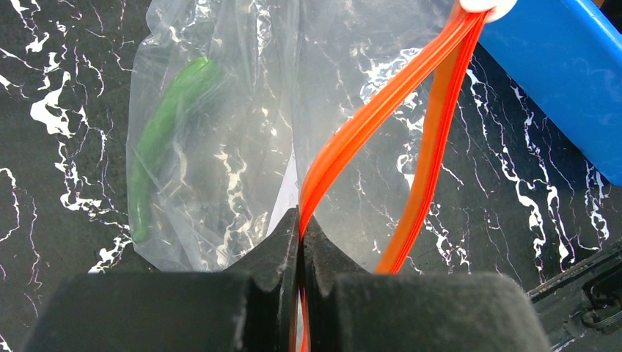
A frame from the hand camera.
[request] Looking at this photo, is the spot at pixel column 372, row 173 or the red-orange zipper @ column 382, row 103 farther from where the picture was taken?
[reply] My answer is the spot at pixel column 372, row 173.
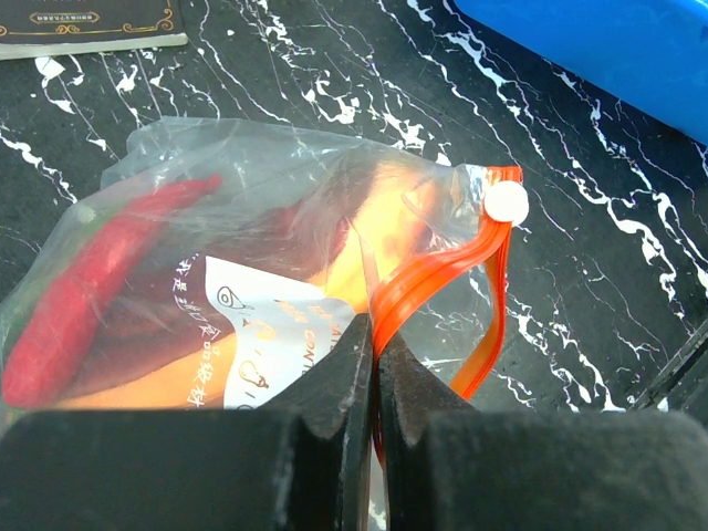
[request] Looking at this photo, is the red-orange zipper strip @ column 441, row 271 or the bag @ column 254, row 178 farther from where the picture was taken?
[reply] My answer is the bag.
